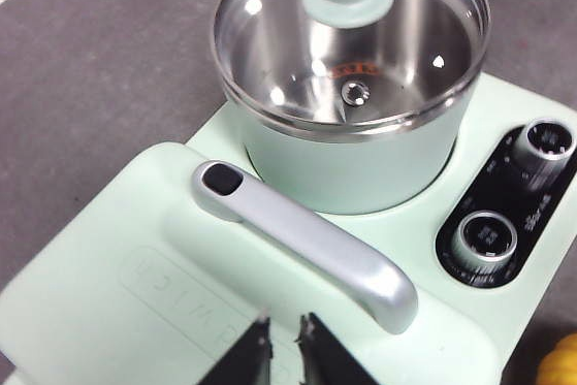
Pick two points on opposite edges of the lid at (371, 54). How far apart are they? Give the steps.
Real span: about 14.8 cm
Endpoints: (214, 54), (484, 54)
Apparent span = 484 - 214 = 270 px
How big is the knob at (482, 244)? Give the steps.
Real span: about 3.8 cm
Endpoints: (470, 270), (499, 213)
Apparent span = sqrt((499 - 470)^2 + (270 - 213)^2) = 64 px
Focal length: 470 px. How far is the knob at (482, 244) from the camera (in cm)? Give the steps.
Distance from the camera = focal length * real span / apparent span = 470 * 3.8 / 64 = 27.9 cm
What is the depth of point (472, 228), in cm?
27.8
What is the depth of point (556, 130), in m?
0.306
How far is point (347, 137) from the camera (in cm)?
24.2
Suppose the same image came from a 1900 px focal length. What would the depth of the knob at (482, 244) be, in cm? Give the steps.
Distance from the camera = focal length * real span / apparent span = 1900 * 3.8 / 64 = 112.8 cm
